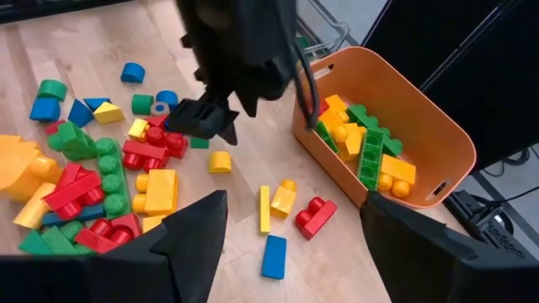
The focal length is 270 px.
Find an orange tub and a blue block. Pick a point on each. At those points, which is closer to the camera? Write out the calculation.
Orange tub: pixel (354, 75), depth ~ 50.9 cm
Blue block: pixel (274, 262), depth ~ 38.3 cm
Compare the depths: 38.3 < 50.9
Answer: blue block
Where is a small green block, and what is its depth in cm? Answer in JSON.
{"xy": [34, 247], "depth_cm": 33.4}
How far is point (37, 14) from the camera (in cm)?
54.1
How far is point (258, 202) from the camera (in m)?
0.44
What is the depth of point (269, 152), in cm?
49.0
